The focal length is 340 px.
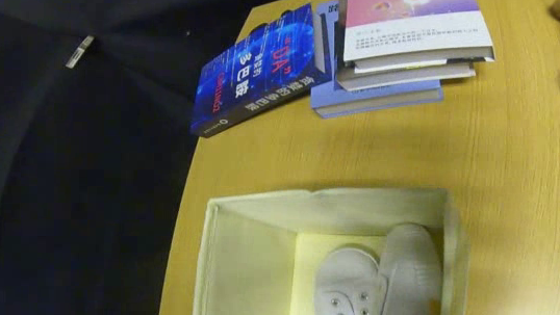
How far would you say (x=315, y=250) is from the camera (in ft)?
1.281

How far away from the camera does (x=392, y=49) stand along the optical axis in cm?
34.5

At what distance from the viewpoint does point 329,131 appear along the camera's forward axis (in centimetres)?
47.1

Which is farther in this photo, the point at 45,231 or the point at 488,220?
the point at 45,231

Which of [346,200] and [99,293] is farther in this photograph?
[99,293]

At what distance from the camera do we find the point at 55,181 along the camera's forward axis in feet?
2.493

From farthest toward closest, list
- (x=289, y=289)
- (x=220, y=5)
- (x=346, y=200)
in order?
(x=220, y=5), (x=289, y=289), (x=346, y=200)

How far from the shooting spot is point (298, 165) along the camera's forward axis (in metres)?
0.478

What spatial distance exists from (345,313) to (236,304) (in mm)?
112

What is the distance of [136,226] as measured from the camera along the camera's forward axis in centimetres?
89.5

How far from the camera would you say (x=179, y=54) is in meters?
1.013

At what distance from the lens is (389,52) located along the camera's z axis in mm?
345

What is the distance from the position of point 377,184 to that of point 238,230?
0.180 metres

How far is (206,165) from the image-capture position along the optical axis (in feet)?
1.974

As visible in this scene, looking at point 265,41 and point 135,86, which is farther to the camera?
point 135,86

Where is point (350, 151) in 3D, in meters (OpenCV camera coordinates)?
(0.090, -0.011, 0.439)

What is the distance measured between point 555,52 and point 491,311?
0.390 m

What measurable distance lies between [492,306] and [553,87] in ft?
1.015

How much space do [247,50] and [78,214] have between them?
2.072 ft

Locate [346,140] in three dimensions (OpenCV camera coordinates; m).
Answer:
(0.086, -0.027, 0.449)

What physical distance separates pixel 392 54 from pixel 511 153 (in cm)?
17.9

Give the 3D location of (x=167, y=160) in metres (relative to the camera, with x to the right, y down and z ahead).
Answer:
(-0.337, -0.003, 0.994)

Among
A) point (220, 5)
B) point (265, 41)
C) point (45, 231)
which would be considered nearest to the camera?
point (265, 41)
